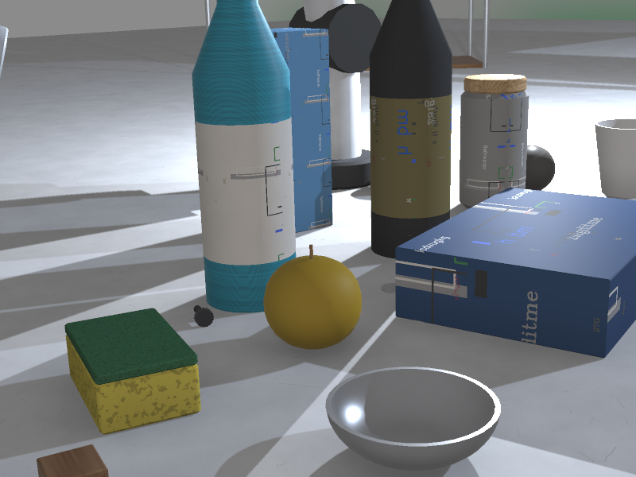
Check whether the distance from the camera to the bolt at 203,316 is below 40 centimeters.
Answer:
no
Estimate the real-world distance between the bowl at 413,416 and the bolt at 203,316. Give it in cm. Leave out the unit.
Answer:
21.7
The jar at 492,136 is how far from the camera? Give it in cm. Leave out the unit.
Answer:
96.2
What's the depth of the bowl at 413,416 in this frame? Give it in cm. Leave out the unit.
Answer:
51.8
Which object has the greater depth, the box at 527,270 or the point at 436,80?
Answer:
point at 436,80
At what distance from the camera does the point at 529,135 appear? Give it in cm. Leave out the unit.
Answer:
146.9
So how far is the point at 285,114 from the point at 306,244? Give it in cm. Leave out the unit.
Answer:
22.8
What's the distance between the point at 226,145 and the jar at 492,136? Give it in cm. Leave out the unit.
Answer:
39.2
